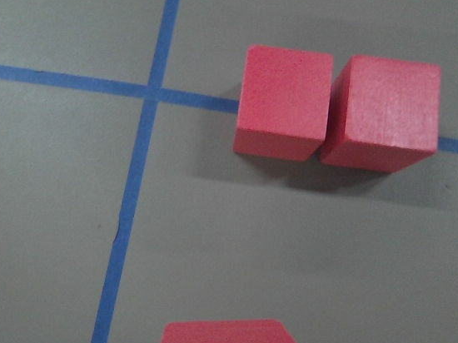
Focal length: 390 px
Query: Would you mind estimating how wide the block seen at (282, 111) is? I need it in cm. Roughly is fine.
Result: approximately 5 cm
